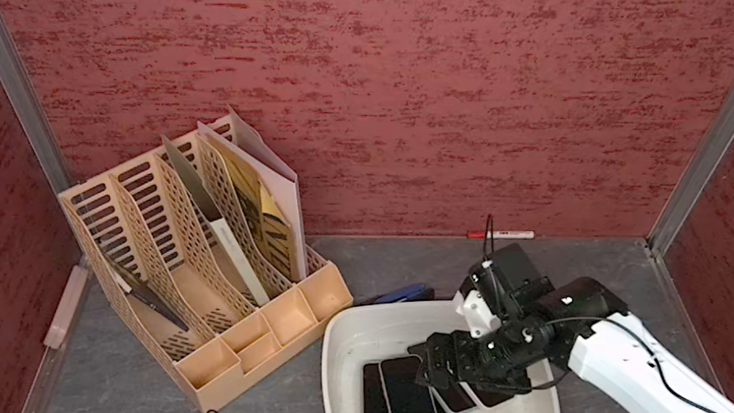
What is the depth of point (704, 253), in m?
1.131
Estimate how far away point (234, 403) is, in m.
0.989
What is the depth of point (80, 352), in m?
1.064
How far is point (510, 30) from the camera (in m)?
0.926
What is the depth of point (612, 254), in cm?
122.1
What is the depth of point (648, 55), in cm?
96.3
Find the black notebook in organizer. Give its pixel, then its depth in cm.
(141, 288), 112.5 cm
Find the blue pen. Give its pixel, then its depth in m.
(417, 290), 1.124 m
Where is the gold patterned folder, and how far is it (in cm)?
(274, 210), 92.7 cm
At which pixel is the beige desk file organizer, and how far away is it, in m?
(185, 232), 1.074 m
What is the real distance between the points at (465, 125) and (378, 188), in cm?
20.9
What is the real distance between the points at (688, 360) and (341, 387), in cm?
62.2
